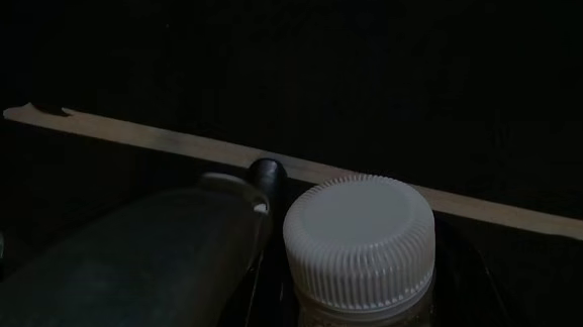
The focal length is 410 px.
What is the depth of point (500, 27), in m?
0.63
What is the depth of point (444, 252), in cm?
7.8
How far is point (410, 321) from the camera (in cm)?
7.2
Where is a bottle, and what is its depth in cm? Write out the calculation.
Position in the image: (360, 270)
Opposite edges: (298, 299), (432, 291)
Apparent span = √((432 - 298)² + (299 - 291)²) = 134 px
Actual span ≈ 2.4 cm
Distance from the camera = focal length · actual span / apparent span = 410 · 2.4 / 134 = 7.3 cm
